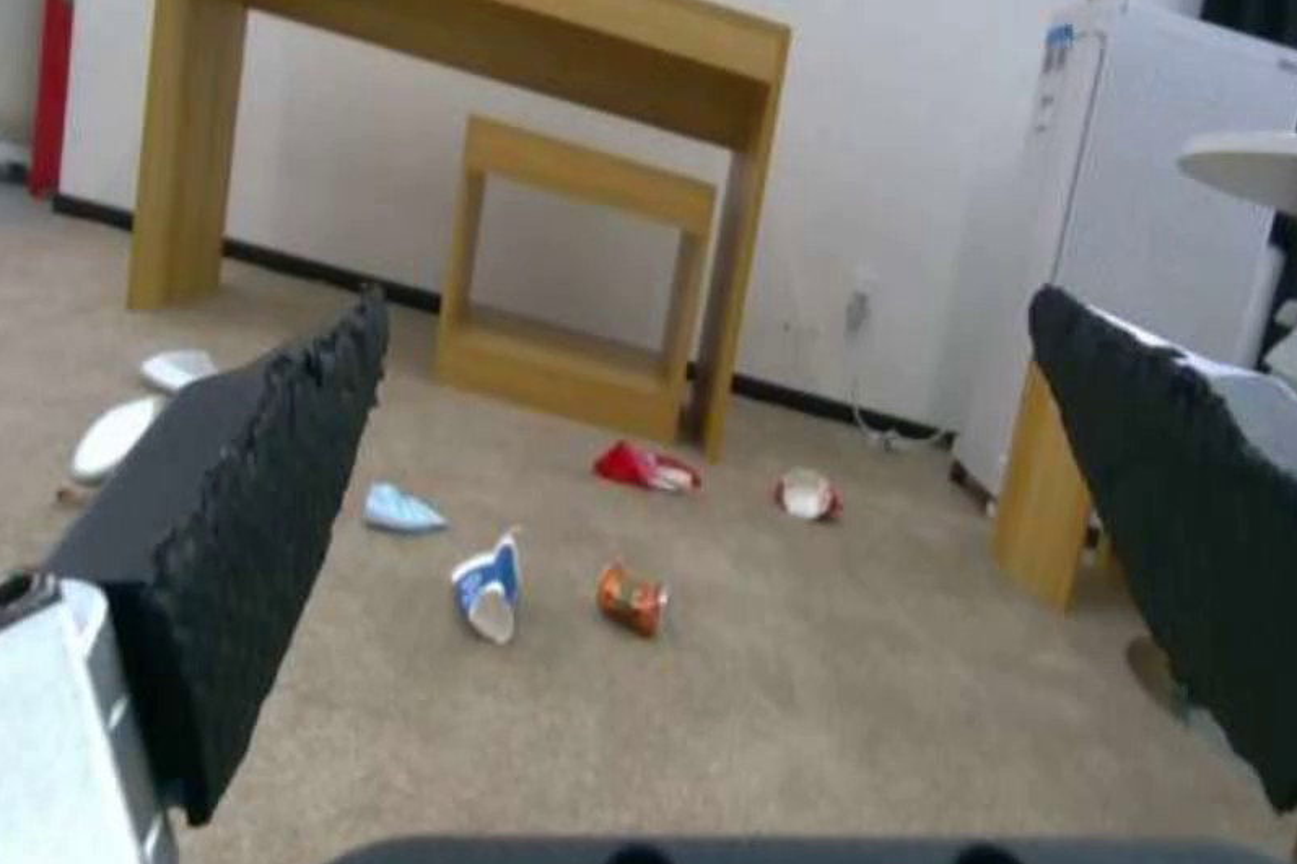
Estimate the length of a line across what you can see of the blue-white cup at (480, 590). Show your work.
Real size ≈ 8.5 cm
Opposite edges: (454, 593), (519, 586)
Apparent size = √((519 - 454)² + (593 - 586)²) = 65 px
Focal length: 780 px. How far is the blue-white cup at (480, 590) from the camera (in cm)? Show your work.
Depth = focal length · real size / apparent size = 780 · 8.5 / 65 = 102.0 cm
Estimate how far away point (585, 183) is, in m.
1.75
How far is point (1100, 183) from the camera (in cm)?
185.8
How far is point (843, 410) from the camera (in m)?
2.48
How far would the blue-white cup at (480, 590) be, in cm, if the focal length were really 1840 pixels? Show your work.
Depth = focal length · real size / apparent size = 1840 · 8.5 / 65 = 240.6 cm
